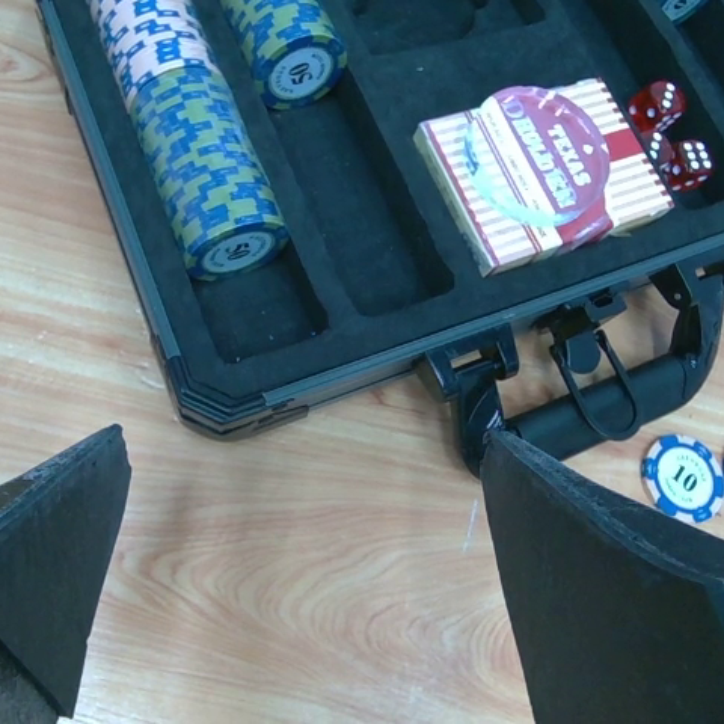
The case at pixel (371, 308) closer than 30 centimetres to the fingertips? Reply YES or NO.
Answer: YES
